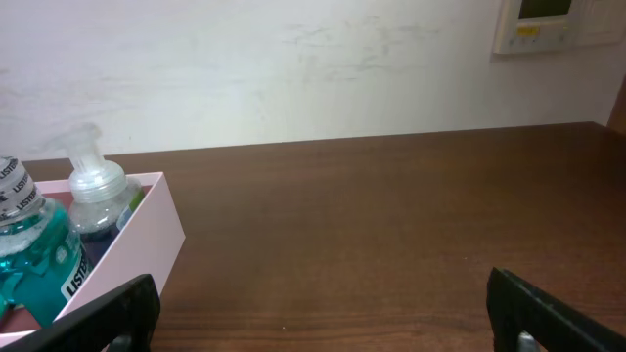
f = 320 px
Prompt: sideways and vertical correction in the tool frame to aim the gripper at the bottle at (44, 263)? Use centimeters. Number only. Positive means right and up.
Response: -18, -7

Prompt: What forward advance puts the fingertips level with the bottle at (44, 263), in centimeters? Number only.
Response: 9

